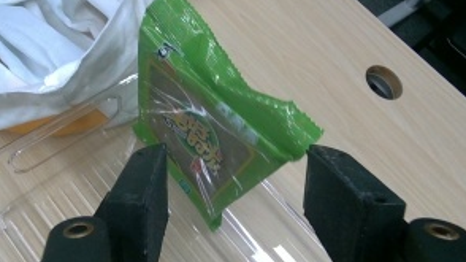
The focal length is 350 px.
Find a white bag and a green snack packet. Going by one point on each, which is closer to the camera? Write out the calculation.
White bag: pixel (5, 34), depth ~ 29.6 cm
Green snack packet: pixel (232, 131), depth ~ 18.4 cm
Depths: 18.4 < 29.6
Answer: green snack packet
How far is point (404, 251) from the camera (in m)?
0.07
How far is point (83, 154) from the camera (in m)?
0.29
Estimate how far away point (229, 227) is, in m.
0.29
